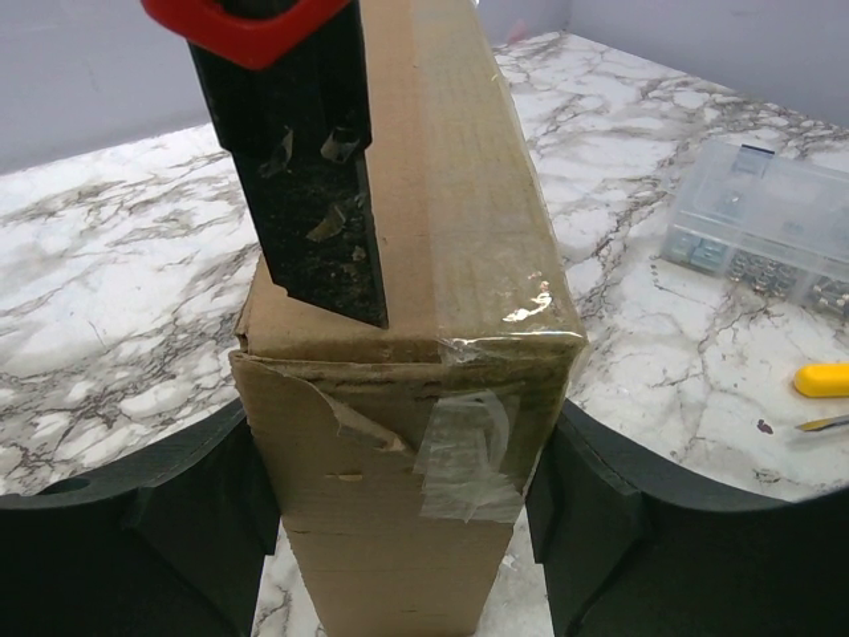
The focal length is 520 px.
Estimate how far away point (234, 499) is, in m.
0.099
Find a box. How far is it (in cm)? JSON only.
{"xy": [402, 434], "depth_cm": 9.7}
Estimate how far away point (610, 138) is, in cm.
54.2
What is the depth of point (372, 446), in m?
0.099
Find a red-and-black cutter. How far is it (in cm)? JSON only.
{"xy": [279, 63], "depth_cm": 6.2}
